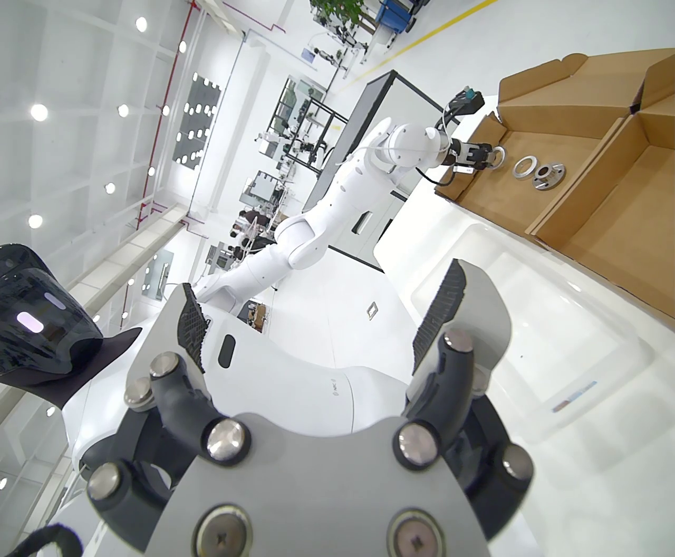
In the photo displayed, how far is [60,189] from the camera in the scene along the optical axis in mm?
3406

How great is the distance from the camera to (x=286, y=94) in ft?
16.789

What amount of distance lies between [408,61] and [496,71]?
250.2 cm

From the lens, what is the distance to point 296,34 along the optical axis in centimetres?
472.7

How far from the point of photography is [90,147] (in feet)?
11.980

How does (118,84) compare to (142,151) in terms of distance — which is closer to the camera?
(118,84)

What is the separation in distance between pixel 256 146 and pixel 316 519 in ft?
20.349

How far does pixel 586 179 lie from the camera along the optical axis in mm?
331

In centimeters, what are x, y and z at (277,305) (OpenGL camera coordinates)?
(-104.3, -75.3, -578.8)

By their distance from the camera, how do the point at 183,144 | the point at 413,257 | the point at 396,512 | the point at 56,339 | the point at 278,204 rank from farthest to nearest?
the point at 183,144 > the point at 278,204 > the point at 413,257 > the point at 56,339 > the point at 396,512

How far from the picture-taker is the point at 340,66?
493.1 cm

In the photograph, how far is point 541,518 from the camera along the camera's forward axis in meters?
0.283

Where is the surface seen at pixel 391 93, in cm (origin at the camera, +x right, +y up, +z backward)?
(26.2, 67.7, -92.2)

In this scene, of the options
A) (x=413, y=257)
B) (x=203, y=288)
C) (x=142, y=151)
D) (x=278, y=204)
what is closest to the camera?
(x=203, y=288)

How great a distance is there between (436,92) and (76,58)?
432.2cm

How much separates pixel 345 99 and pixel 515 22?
11.183 ft

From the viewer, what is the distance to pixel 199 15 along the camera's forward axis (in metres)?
4.280

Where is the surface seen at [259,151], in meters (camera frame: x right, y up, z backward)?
(-1.372, 2.605, -5.401)

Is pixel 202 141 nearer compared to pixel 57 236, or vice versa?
pixel 57 236

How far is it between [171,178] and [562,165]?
667.6cm

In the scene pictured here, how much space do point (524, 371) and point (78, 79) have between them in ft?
16.686

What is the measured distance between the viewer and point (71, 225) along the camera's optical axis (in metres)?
3.964

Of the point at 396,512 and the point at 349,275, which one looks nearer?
the point at 396,512
